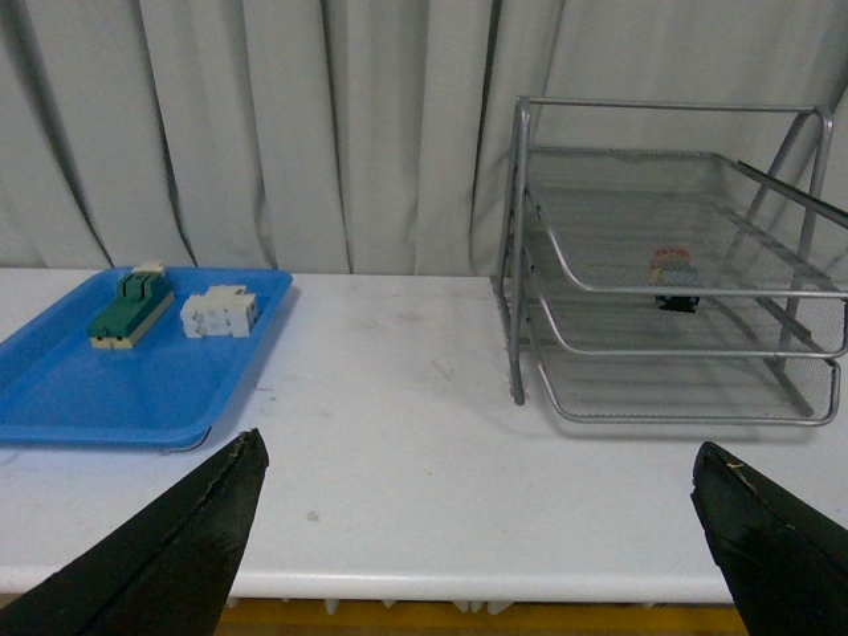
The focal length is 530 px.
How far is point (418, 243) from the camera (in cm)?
70.9
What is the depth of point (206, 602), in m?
0.081
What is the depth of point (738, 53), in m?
0.582
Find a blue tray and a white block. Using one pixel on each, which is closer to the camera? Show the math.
Blue tray: pixel (78, 396), depth ≈ 52.0 cm
White block: pixel (217, 313), depth ≈ 60.5 cm
Compare the depths: 52.0 < 60.5
Answer: blue tray
